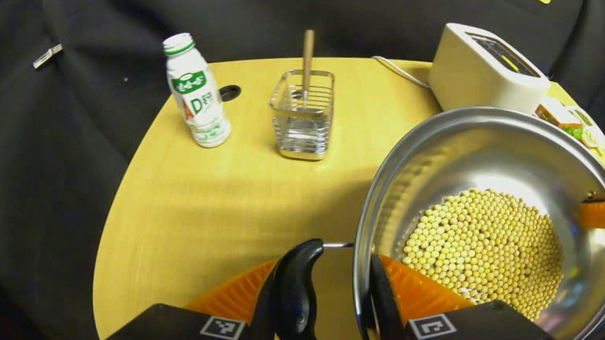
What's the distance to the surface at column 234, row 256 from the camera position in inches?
approx. 10.8in
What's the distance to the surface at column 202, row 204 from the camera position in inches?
approx. 12.5in
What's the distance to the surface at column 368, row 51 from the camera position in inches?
approx. 23.3in
